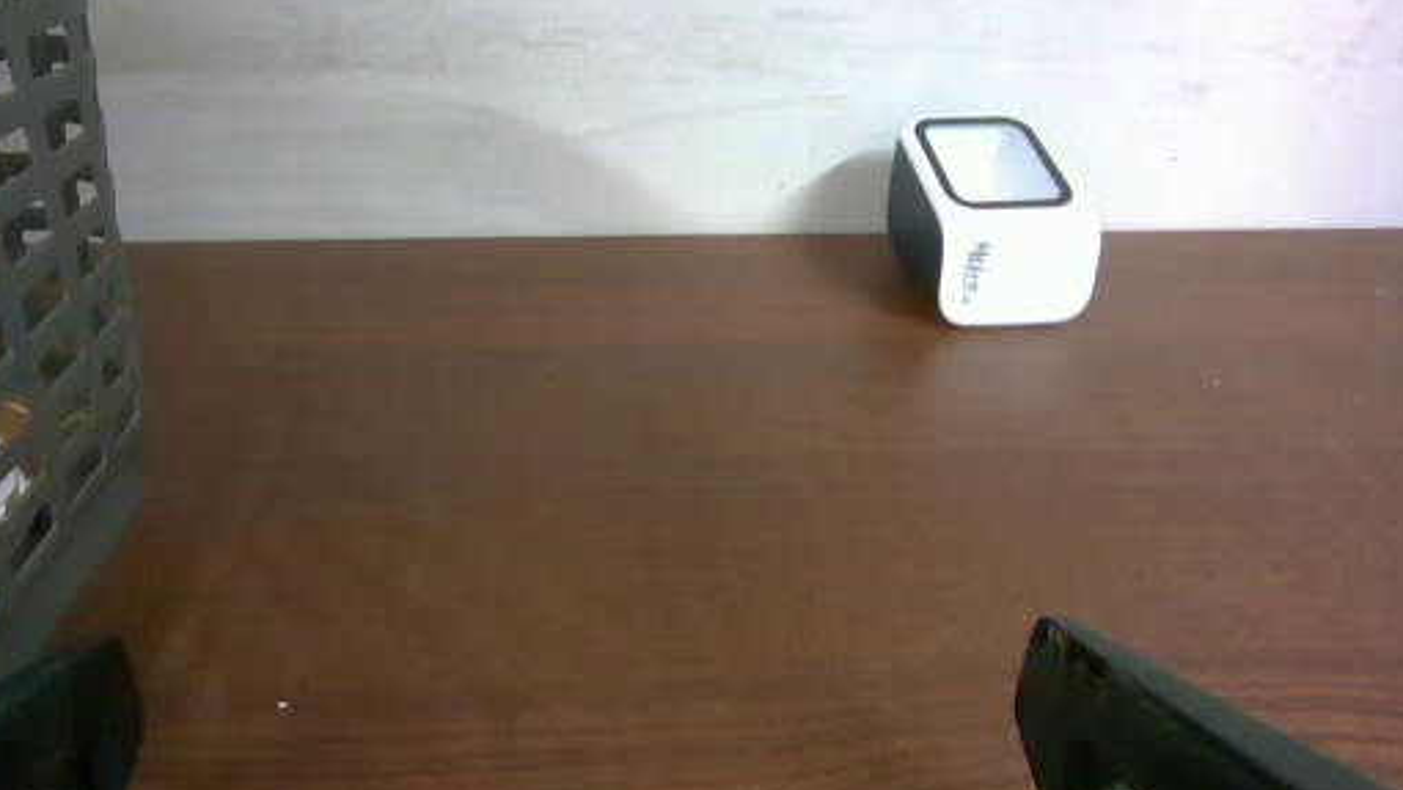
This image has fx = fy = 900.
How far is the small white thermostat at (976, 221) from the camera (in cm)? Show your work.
Physical size ≈ 12.1 cm
Endpoints: (889, 221), (1096, 221)
Apparent size = 1096 − 889 = 207 px
Distance from the camera = focal length × physical size ÷ apparent size = 900 × 12.1 ÷ 207 = 52.6 cm
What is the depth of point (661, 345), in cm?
49.3
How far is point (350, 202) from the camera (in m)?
0.623
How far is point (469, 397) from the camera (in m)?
0.450
